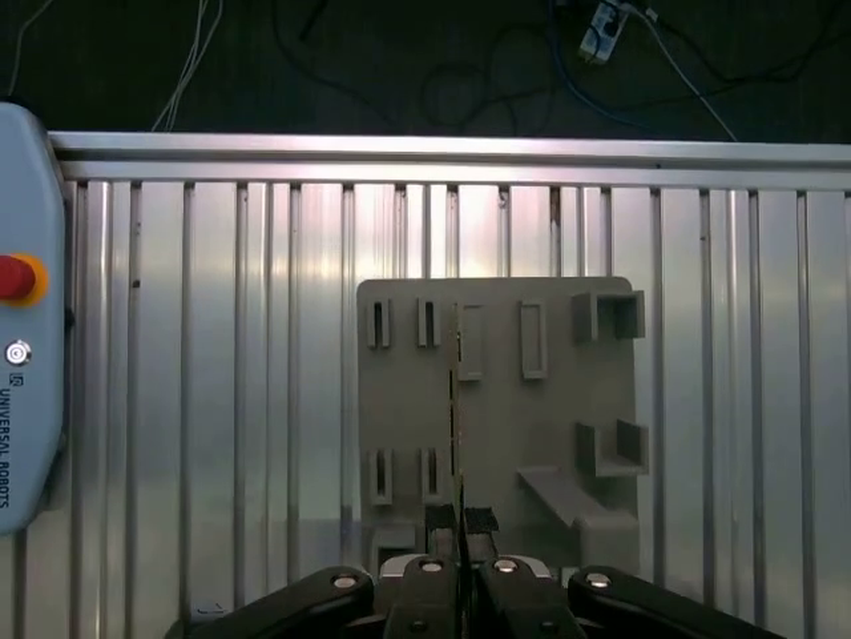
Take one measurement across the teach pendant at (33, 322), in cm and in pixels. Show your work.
Actual size ≈ 27.6 cm
Edge pixels: (33, 116), (33, 515)
Size in the image = 515 - 116 = 399 px
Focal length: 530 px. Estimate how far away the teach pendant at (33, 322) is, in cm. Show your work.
Depth = focal length × actual size / size in the image = 530 × 27.6 / 399 = 36.7 cm
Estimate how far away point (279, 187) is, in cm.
39.7
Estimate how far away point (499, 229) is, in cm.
40.5
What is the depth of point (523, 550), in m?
0.39
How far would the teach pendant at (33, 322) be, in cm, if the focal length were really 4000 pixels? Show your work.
Depth = focal length × actual size / size in the image = 4000 × 27.6 / 399 = 276.7 cm
